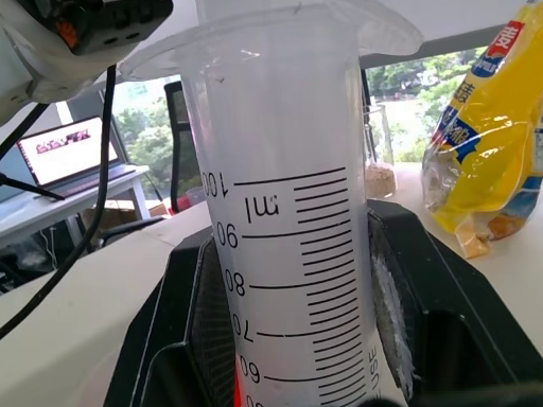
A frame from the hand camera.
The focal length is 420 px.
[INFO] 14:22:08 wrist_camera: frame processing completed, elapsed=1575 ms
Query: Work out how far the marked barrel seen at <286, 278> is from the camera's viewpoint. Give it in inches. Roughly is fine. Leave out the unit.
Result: 3
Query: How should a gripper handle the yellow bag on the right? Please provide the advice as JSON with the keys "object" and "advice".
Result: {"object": "yellow bag", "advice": "Grasp it gently and keep it upright, as the packaging is flexible and its contents might spill."}
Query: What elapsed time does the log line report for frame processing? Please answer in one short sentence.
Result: The log line reports an elapsed time of 1575 ms.
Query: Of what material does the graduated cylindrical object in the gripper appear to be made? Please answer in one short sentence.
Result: It appears to be made of translucent plastic.
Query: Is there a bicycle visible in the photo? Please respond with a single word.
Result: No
